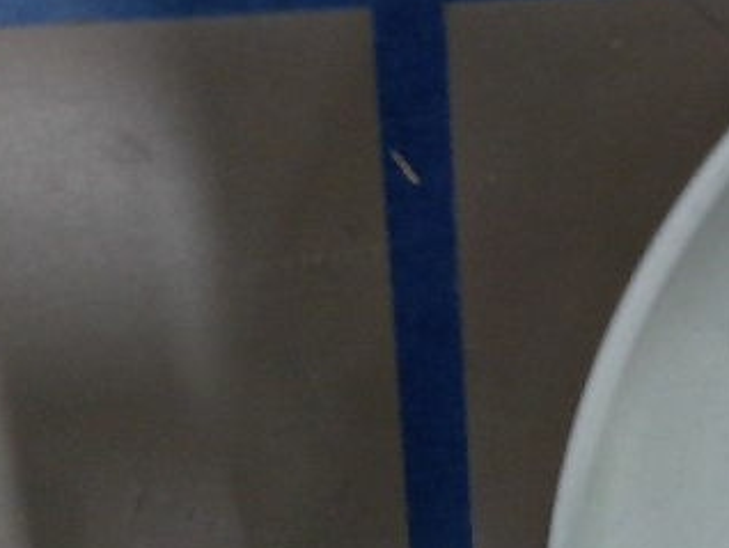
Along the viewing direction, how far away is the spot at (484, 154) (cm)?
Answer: Roughly 16.1 cm from the viewpoint.
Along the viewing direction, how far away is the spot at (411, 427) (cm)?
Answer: Roughly 17.3 cm from the viewpoint.
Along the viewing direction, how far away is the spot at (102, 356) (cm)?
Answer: Roughly 16.5 cm from the viewpoint.
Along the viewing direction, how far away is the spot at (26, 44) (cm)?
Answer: Roughly 15.1 cm from the viewpoint.
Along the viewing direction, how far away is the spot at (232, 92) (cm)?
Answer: Roughly 15.5 cm from the viewpoint.
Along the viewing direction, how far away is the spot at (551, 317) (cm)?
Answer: Roughly 16.9 cm from the viewpoint.
